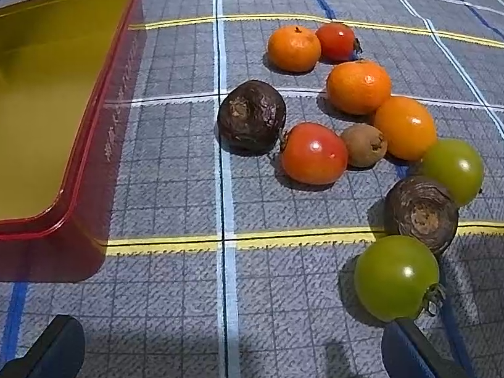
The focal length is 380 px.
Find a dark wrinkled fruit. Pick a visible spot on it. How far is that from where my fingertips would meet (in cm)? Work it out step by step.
Where the fingertips would meet: at (230, 309), depth ≈ 13.1 cm
Dark wrinkled fruit: at (251, 116), depth ≈ 20.0 cm
Ahead = object depth − fingertip depth = 20.0 − 13.1 = 6.9 cm
Right of the fingertips ≈ 1.1 cm
Down from the fingertips ≈ -8.6 cm
Straight-line distance = √(ahead² + right² + down²) = √(6.9² + 1.1² + (-8.6)²) = 11.1 cm
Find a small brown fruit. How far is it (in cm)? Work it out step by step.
Location: (364, 145)
Edge pixels: (358, 123), (370, 168)
Span in the image = √((370 − 358)² + (168 − 123)²) = 47 px
Physical span ≈ 2.5 cm
Depth = focal length × physical span ÷ span in the image = 380 × 2.5 ÷ 47 = 20.2 cm
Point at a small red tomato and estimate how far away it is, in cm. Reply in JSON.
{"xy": [337, 42], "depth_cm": 25.0}
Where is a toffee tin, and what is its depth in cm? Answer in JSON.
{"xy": [83, 139], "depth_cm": 15.7}
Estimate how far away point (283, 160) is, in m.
0.188
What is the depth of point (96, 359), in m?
0.149
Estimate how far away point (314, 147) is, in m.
0.181
